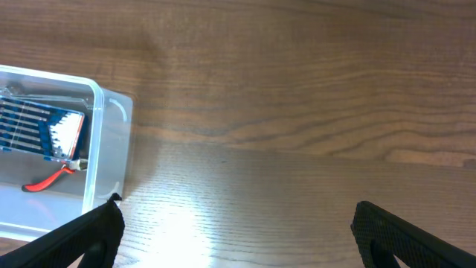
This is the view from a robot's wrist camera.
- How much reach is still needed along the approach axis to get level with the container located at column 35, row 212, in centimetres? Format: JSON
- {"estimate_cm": 20.8}
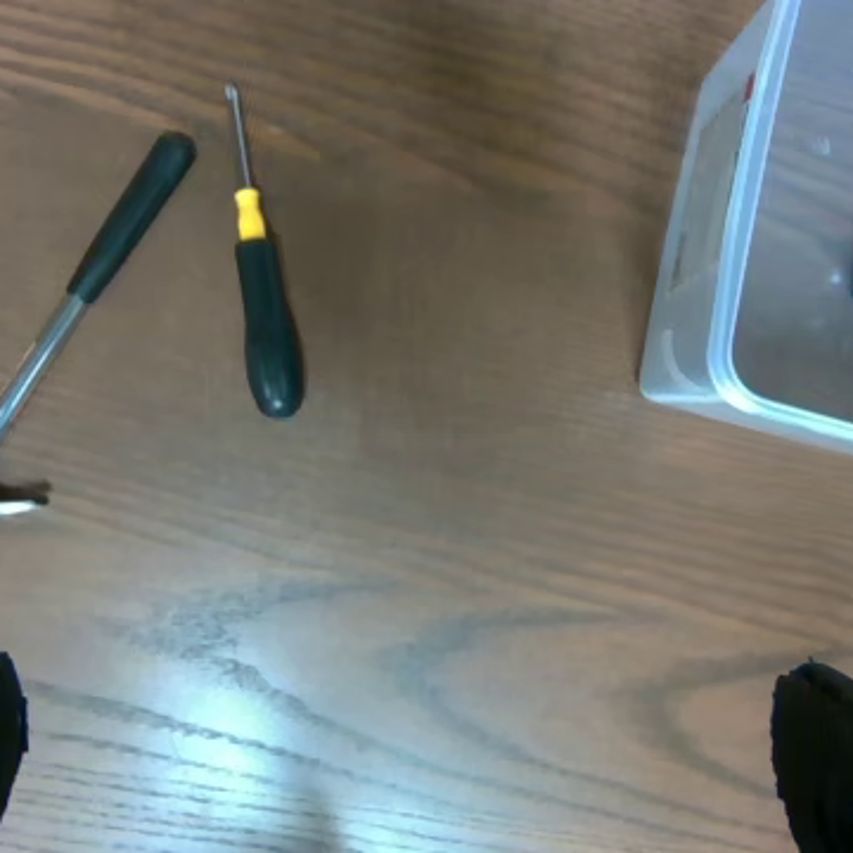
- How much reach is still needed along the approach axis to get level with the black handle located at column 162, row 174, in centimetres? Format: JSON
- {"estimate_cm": 27.6}
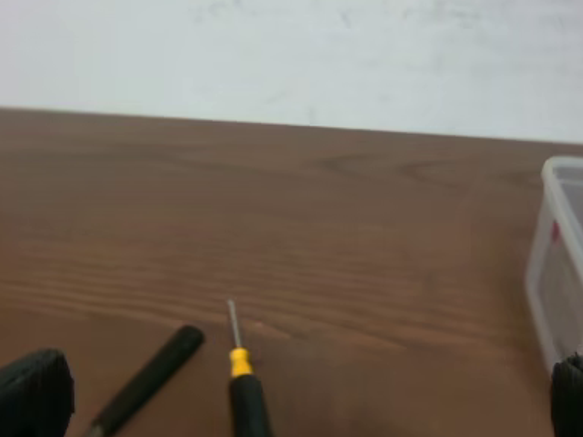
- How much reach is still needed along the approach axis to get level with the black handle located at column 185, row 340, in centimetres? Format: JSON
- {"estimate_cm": 17.0}
